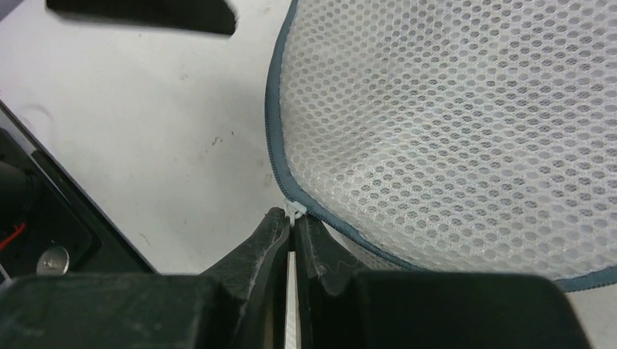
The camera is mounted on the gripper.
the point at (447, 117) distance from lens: 13.8 centimetres
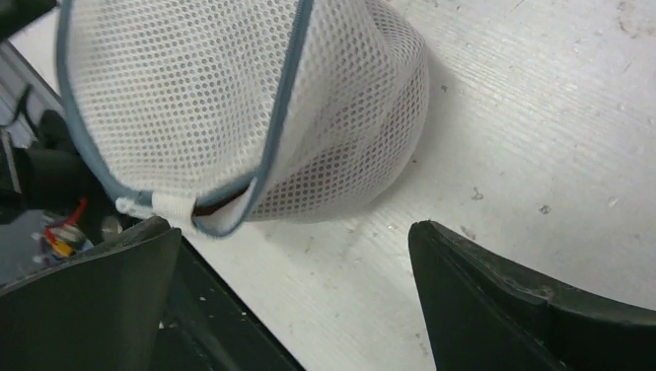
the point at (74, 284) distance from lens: 8.2 centimetres
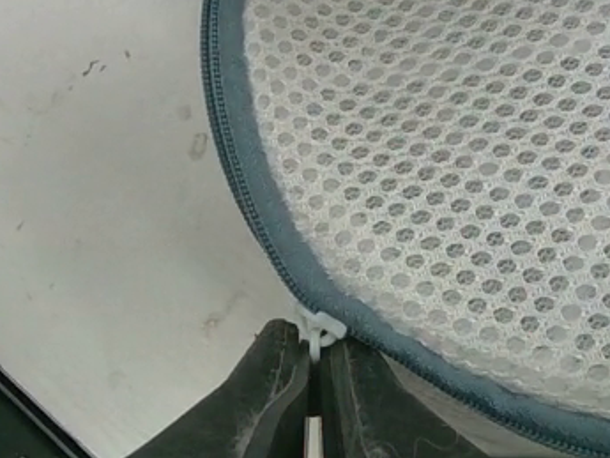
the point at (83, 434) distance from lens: 26.0 centimetres
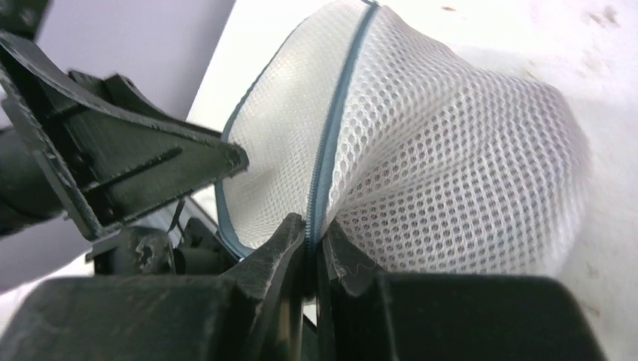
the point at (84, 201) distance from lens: 15.9 centimetres
